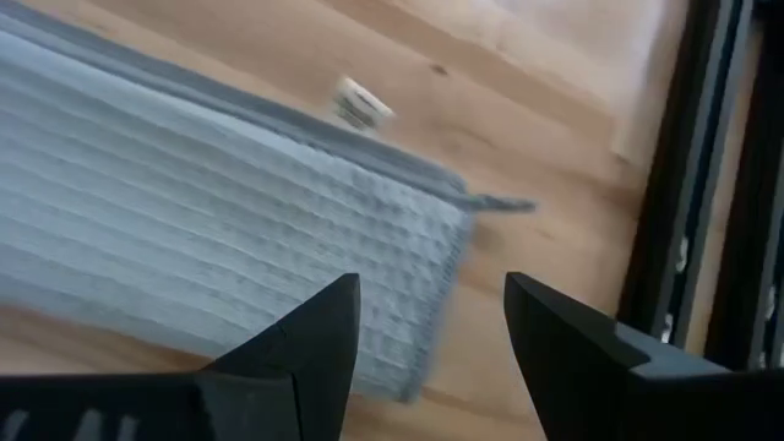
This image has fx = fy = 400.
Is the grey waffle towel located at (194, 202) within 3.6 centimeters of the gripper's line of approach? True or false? false
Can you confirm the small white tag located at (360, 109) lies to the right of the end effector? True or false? false
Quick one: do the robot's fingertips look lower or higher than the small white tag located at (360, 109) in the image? lower
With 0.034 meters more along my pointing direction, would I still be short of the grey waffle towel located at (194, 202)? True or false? true
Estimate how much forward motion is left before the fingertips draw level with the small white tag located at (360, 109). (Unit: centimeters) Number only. 8.1
